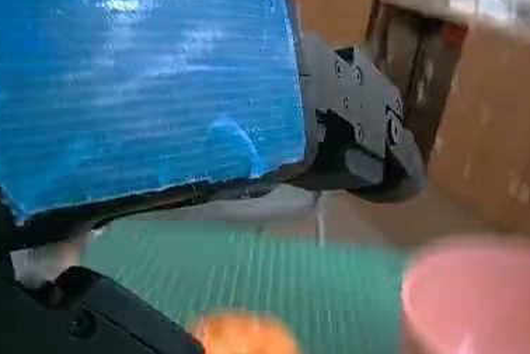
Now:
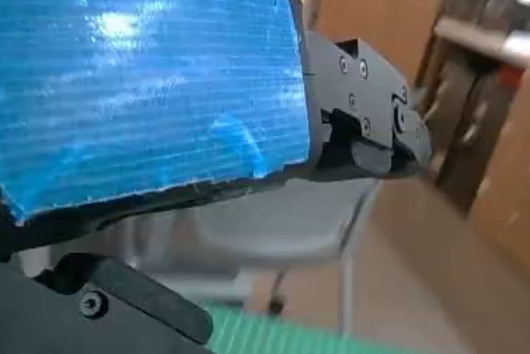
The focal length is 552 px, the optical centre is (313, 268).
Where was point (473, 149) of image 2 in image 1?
[426, 109]
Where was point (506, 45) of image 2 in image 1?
[447, 4]
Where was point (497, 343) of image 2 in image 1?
hidden
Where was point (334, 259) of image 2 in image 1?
[309, 215]
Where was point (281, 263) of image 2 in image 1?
[260, 223]
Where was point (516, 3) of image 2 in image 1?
out of view
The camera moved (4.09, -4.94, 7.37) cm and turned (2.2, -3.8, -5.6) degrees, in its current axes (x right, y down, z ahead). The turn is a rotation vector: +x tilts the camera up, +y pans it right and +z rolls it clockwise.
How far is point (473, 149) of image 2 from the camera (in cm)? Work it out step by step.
In image 1: (426, 109)
Lens distortion: small
Corrected for the turn = (426, 109) rotated by (-2.2, 3.8, 5.6) degrees = (478, 143)
Disparity in y = 143 - 149 = -6 px, too small to triangulate
Depth by eye ≈ 292.1 cm
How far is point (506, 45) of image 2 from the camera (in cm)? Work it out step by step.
In image 1: (447, 4)
Lens distortion: small
Corrected for the turn = (447, 4) rotated by (-2.2, 3.8, 5.6) degrees = (508, 41)
Disparity in y = 41 - 45 = -4 px, too small to triangulate
Depth by eye ≈ 273.3 cm
